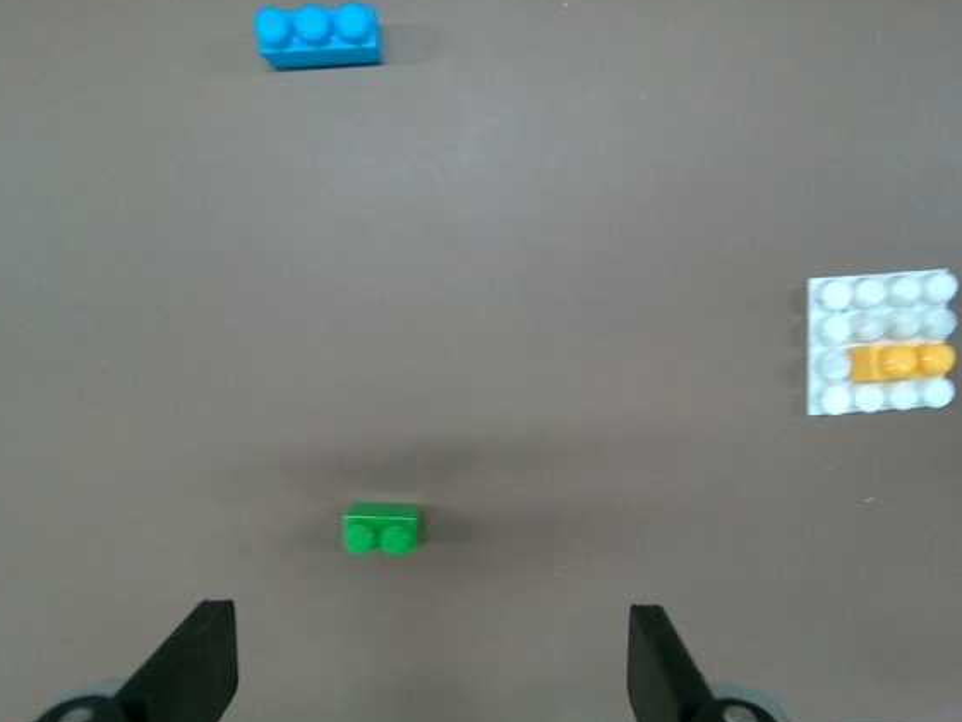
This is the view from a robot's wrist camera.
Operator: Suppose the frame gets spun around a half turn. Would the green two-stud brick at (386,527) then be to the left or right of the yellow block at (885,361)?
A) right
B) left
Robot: A)
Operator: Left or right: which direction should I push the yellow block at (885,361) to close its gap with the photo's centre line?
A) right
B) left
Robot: B)
